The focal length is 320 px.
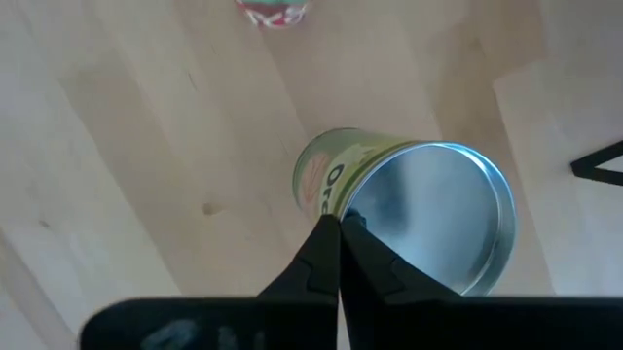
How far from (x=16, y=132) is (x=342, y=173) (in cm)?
24.1

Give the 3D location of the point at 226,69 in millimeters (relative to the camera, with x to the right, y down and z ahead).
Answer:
(-58, -72, 216)

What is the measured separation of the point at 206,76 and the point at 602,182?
0.307 meters

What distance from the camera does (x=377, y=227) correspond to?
4.82 inches

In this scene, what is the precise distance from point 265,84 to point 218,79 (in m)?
0.032

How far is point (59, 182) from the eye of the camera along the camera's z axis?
22.6cm

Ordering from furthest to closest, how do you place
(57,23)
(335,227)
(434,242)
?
(57,23) → (434,242) → (335,227)

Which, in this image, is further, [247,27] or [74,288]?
[74,288]

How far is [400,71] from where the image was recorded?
22.0cm

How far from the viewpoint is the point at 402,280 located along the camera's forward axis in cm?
6.1

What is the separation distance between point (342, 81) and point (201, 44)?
0.100 meters

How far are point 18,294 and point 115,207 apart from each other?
0.352ft

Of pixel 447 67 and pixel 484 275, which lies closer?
pixel 484 275

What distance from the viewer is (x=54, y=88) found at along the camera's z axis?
0.214 m

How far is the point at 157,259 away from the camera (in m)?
0.240

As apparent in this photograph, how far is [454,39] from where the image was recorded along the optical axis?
217mm

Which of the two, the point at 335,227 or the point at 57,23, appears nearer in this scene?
the point at 335,227

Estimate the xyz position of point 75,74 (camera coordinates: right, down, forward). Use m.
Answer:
(-0.161, -0.068, 0.213)

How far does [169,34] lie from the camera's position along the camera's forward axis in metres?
0.210

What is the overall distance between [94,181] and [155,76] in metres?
0.089

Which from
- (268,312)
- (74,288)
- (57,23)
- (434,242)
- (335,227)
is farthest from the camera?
(74,288)

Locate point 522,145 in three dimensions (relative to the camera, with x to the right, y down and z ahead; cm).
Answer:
(15.9, -2.1, 23.3)

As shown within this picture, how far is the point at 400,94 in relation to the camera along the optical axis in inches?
8.78
